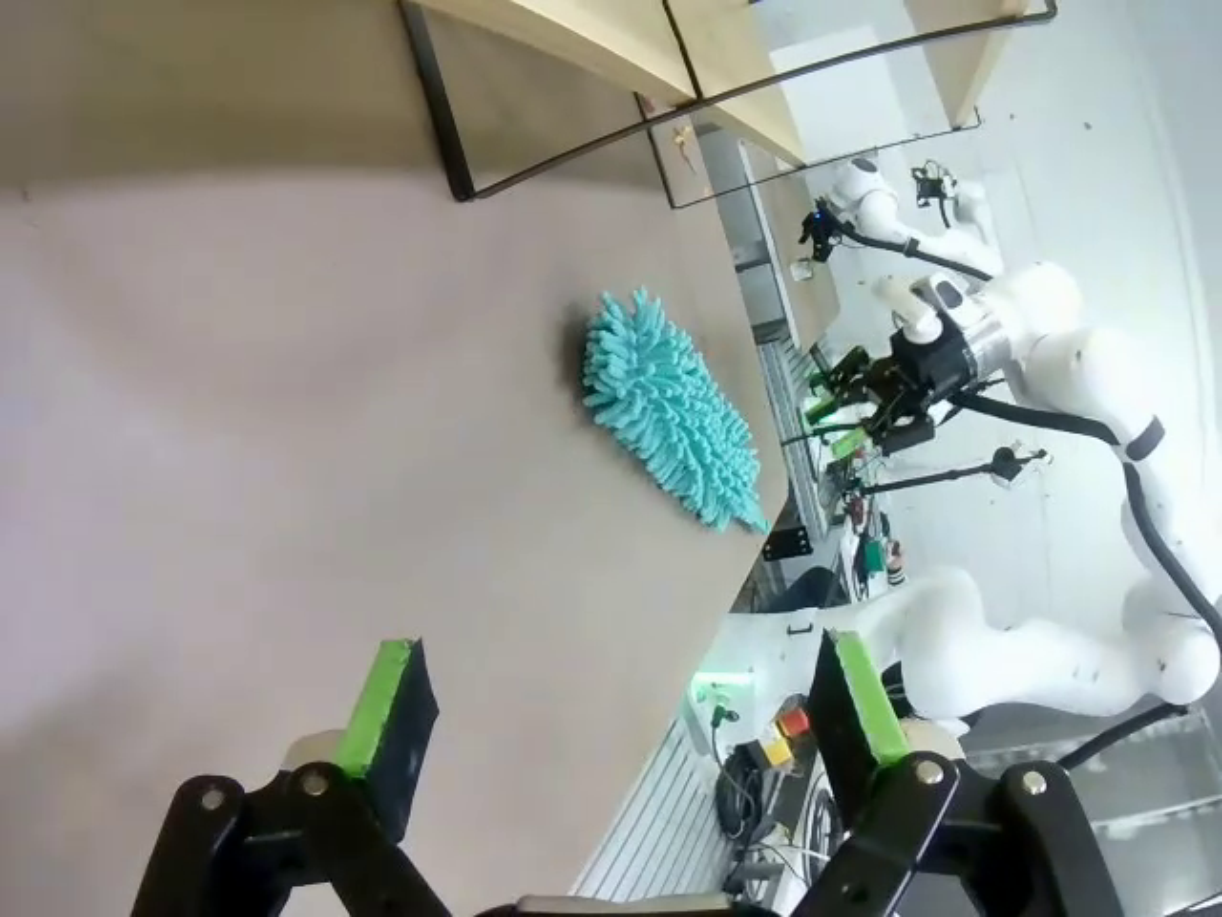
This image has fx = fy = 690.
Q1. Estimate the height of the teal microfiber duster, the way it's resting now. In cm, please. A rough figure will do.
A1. 5

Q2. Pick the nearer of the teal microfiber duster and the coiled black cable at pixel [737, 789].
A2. teal microfiber duster

